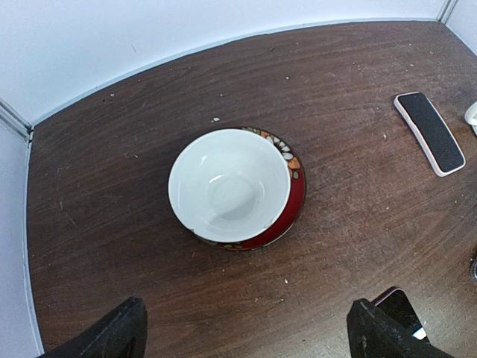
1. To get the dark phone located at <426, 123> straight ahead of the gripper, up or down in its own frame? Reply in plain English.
To aim directly at the dark phone located at <426, 123>, the end effector must shift, in its own frame, up.
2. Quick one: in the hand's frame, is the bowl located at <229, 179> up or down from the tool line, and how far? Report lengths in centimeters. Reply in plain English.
In gripper coordinates, the vertical correction needed to align with the bowl located at <229, 179> is 2.2 cm down.
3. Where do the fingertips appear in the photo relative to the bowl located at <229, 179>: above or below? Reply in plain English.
The fingertips appear below the bowl located at <229, 179> in the photo.
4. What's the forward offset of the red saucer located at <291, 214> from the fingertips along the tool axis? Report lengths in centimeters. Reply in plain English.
Counting only the direction the gripper points, the red saucer located at <291, 214> is ahead of the jaw tips by 16.8 cm.
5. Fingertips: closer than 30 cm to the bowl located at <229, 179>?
Yep.
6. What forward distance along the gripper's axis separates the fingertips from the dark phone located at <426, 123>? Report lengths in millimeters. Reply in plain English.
Measured along the approach axis, the fingertips are short of the dark phone located at <426, 123> by 276 mm.
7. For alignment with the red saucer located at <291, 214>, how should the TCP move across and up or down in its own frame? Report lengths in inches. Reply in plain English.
The in-plane displacement from the gripper axis to the red saucer located at <291, 214> amounts to 1.8 in to the right and 2.0 in down.
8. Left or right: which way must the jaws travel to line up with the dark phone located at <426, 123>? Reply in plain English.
The lateral correction needed for the dark phone located at <426, 123> is to the right.
